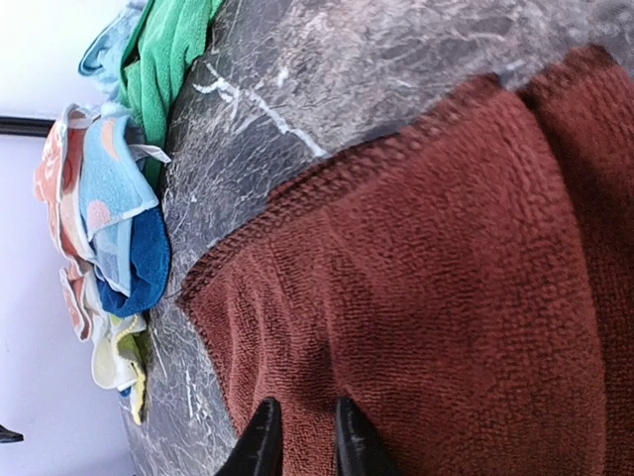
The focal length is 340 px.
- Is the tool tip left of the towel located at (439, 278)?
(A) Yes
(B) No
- A
